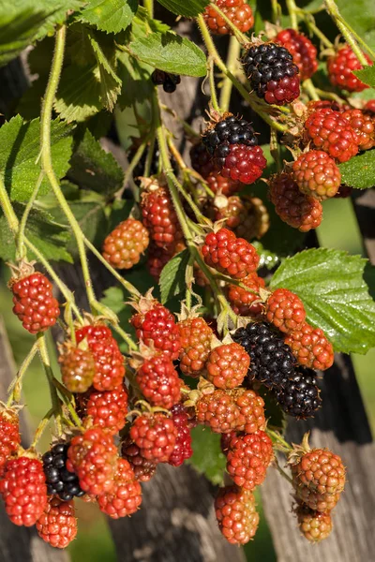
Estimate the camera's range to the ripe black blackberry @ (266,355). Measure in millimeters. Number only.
392
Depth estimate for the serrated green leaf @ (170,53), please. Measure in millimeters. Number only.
416
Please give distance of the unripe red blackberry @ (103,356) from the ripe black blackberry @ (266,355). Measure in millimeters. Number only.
64
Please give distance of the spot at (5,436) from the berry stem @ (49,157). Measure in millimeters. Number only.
98
